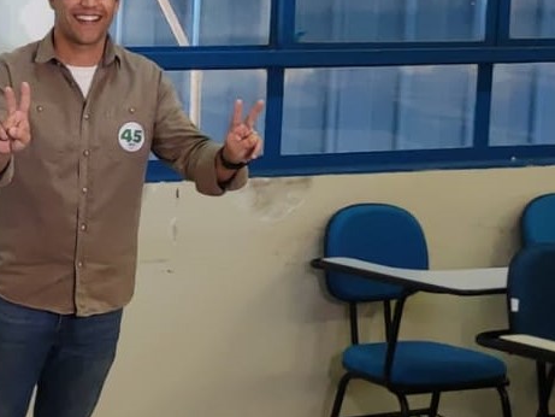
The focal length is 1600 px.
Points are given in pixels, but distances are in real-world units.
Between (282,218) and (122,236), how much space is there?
1093mm

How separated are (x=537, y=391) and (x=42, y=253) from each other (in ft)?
6.99

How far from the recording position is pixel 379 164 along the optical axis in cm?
503

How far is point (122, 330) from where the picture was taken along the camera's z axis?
467 centimetres

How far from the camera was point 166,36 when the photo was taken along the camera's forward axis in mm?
4725

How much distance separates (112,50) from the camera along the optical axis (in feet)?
12.6

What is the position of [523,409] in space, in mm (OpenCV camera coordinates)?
(795, 652, 5326)

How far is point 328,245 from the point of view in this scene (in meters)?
4.85

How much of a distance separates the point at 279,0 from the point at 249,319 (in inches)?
37.9

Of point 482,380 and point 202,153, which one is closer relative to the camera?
point 202,153

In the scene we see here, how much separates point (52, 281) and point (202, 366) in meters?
1.15

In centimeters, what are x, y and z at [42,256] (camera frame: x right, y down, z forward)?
(-55, 11, 373)

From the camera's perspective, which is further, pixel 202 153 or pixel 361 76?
pixel 361 76

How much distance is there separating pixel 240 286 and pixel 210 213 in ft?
0.80

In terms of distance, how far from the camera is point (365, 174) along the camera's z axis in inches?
195

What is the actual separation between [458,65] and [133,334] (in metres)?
1.39

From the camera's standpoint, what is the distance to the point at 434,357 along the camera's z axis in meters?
4.68

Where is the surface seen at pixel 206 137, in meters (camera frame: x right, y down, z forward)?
(-0.17, -0.17, 3.89)

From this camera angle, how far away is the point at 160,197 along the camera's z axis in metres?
4.65

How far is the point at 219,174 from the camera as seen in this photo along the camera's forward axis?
3797 millimetres
